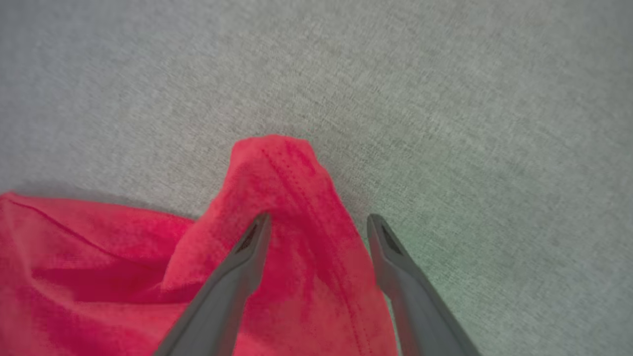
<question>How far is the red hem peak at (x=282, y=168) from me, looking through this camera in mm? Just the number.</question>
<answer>110</answer>
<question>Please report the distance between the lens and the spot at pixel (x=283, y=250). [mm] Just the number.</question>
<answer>115</answer>
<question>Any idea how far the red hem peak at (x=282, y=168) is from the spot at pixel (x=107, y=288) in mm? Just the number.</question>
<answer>108</answer>
